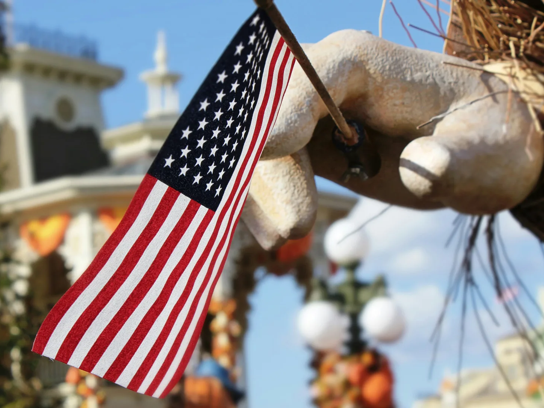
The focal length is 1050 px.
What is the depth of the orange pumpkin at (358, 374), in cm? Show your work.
Opposite edges: (357, 362), (357, 386)
True size ≈ 15.4 cm
Apparent size = 386 - 362 = 24 px
Distance = focal length * true size / apparent size = 1050 * 15.4 / 24 = 673.8 cm
